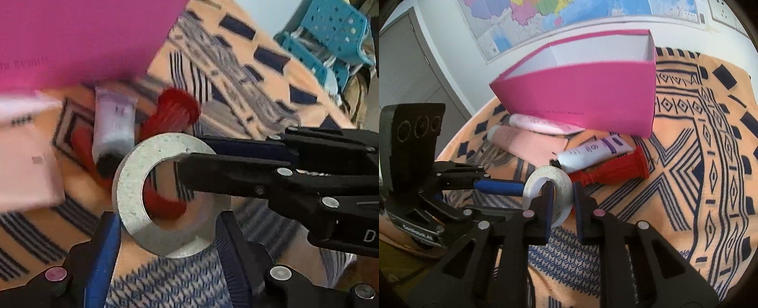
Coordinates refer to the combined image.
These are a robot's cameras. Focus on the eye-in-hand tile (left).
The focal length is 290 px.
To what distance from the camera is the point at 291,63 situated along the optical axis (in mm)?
446

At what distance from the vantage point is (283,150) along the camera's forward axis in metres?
0.159

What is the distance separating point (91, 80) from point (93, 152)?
8.5 cm

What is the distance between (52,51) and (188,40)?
208 mm

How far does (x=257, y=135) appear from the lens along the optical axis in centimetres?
28.4

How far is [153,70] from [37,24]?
141mm

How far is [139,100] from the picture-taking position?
234mm

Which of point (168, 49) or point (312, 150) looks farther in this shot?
point (168, 49)

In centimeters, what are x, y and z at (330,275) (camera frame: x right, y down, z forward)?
(12.6, 10.7, 21.8)

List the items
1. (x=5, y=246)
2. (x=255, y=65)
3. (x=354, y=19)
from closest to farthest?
(x=5, y=246) < (x=255, y=65) < (x=354, y=19)

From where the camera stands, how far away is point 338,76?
1042mm

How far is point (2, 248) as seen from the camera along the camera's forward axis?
0.395ft

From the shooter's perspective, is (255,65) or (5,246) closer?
(5,246)

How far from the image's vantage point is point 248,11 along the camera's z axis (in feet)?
2.344

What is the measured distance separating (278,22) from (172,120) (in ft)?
2.672

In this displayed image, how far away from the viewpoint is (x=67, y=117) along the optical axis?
18.9 cm

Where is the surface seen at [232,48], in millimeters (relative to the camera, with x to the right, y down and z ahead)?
(62, -148, 386)
